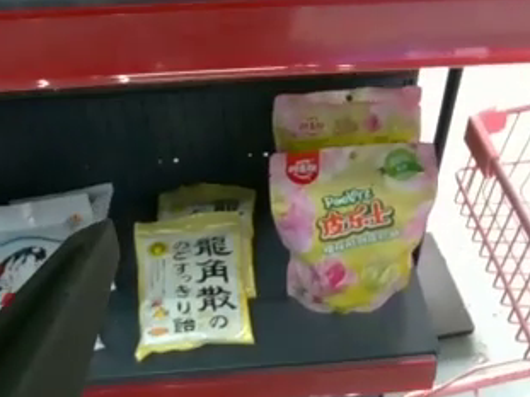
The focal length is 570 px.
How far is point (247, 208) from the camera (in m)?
0.74
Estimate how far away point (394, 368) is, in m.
0.63
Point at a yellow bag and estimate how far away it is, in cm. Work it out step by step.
Position in the image: (195, 312)
Endpoints: (138, 289), (243, 280)
Apparent size = √((243 - 138)² + (289 - 280)²) = 105 px
Real size ≈ 12.2 cm
Depth = focal length · real size / apparent size = 570 · 12.2 / 105 = 66.2 cm
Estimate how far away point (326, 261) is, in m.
0.61
